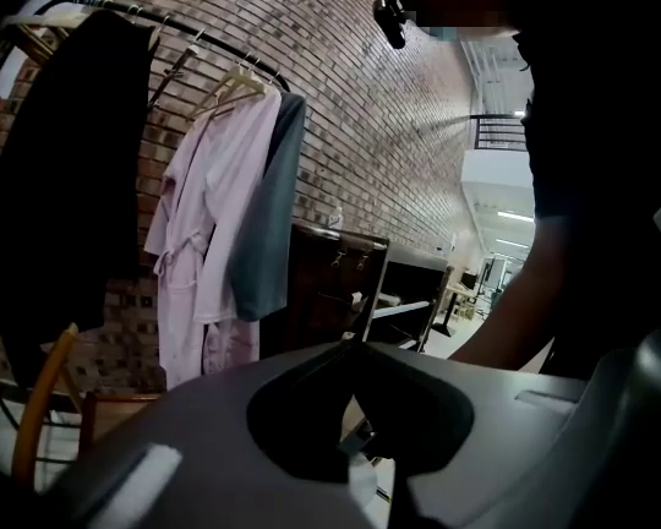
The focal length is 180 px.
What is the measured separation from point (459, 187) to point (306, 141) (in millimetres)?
2916

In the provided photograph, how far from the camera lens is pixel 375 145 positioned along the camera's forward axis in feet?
3.497

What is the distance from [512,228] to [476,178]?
2683mm

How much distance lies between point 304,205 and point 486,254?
5.878m

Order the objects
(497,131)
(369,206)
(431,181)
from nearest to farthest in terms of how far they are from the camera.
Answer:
(369,206) → (431,181) → (497,131)

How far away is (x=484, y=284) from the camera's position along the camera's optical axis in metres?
4.221

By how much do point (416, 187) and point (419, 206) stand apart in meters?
0.204

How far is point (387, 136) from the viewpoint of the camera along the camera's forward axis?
1.117 metres

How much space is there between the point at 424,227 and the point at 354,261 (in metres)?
1.677

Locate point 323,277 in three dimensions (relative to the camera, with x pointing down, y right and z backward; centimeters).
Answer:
(3.8, -2.0, -54.9)

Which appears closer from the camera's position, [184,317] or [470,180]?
[184,317]

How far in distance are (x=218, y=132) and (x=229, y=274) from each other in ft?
1.405

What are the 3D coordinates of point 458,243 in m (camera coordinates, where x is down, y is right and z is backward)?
(-0.417, 2.574, -3.195)

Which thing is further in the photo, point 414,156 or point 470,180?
point 470,180

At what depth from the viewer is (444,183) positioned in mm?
1999

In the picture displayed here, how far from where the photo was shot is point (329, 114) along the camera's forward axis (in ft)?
2.640

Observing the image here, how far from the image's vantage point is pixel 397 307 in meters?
0.872

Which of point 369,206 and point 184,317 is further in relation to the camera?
point 369,206

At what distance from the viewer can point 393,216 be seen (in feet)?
4.660

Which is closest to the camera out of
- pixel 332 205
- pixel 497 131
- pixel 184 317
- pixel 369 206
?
pixel 184 317

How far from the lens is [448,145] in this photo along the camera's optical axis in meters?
1.833

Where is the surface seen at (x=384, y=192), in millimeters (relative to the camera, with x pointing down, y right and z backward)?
(-535, 399, -1273)

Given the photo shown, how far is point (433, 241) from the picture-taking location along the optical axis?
87.32 inches
